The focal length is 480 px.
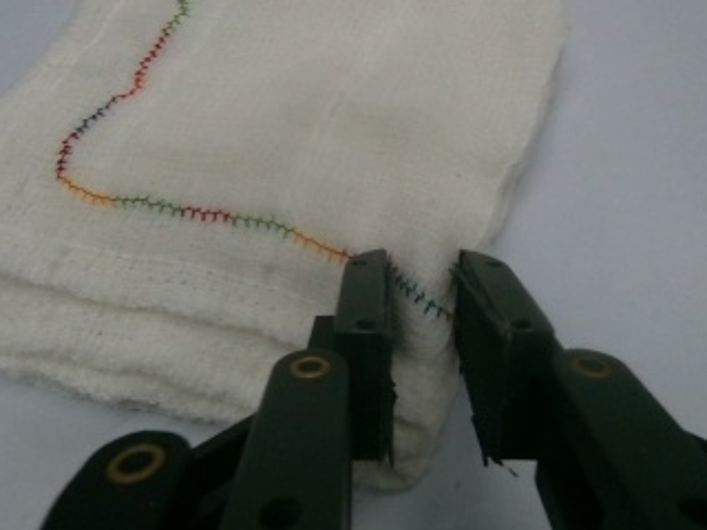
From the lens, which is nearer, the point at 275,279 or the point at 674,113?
the point at 275,279

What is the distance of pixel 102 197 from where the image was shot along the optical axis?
0.376ft

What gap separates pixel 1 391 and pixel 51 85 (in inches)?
3.31

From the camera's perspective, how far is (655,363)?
11.1 centimetres

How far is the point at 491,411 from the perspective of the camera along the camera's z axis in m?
0.076

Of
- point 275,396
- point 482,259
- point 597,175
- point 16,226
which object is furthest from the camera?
point 597,175

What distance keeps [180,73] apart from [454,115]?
0.257 ft

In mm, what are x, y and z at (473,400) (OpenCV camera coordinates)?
(21, 24, 84)

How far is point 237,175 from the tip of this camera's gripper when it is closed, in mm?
51

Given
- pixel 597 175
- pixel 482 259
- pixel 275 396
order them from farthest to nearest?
pixel 597 175, pixel 482 259, pixel 275 396

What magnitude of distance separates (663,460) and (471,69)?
0.104 meters

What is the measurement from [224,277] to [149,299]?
0.016 meters

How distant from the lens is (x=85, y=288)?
0.341 ft

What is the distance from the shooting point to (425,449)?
97 mm

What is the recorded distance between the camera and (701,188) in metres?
0.129

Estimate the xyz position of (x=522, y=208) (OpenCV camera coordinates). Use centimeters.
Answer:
(4.7, -1.5, 13.0)

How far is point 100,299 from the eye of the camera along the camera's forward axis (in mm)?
103

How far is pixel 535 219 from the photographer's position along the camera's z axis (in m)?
0.128

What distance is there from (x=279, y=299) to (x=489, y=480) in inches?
2.37

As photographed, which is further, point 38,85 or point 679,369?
point 38,85

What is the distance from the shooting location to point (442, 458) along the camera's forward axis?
103 millimetres

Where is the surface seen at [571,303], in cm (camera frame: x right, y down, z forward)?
(5.5, 1.0, 11.8)

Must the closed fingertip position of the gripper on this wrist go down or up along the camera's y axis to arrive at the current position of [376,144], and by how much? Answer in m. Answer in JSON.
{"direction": "up", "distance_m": 0.036}

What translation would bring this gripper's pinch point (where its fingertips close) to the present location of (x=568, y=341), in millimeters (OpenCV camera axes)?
(38, 11, 1)

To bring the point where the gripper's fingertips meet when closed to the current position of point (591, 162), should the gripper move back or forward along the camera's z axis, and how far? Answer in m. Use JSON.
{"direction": "forward", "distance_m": 0.022}

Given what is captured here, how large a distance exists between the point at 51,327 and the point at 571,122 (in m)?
0.145
